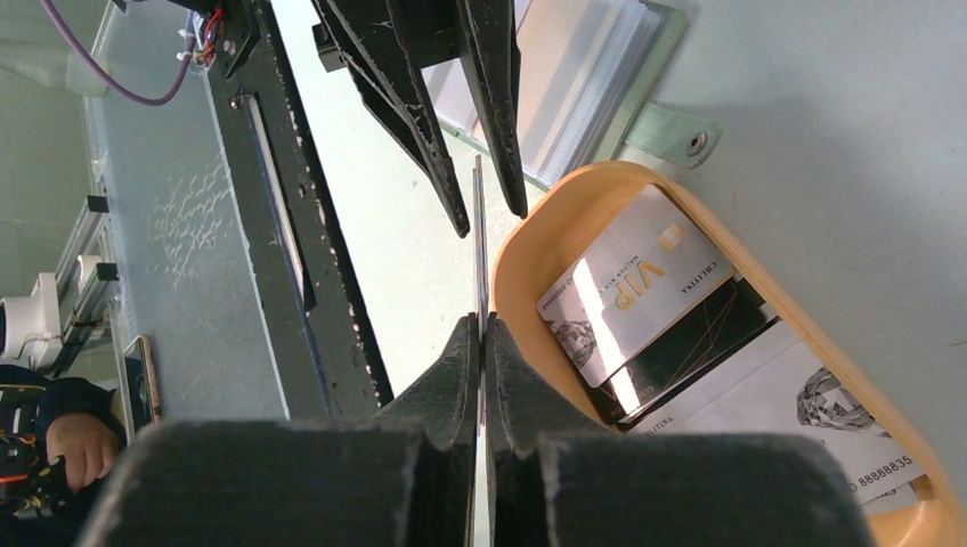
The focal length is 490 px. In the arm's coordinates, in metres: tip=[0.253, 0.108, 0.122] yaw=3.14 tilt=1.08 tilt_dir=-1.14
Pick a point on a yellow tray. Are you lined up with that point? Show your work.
Yellow tray: pixel (595, 190)
Spot straight below the gripper: (616, 316)
Gap right in the image ≈ -0.005 m
Gap up in the image ≈ 0.058 m
Image right, in the arm's axes = (cos(yaw), sin(yaw)) = (cos(3.14), sin(3.14)) = (-1.000, 0.002)
Image up, in the arm's axes = (-sin(yaw), cos(yaw)) = (-0.002, -1.000)
Move = gap right × image right + gap up × image up = -0.005 × (-1.000, 0.002) + 0.058 × (-0.002, -1.000) = (0.005, -0.058) m
New position = tip + move = (0.253, 0.108) + (0.005, -0.058) = (0.258, 0.050) m
Length of the move = √(0.005² + (-0.058)²) = 0.058 m
Lined up (within 0.02 m)? 0.058 ≥ 0.02, so no
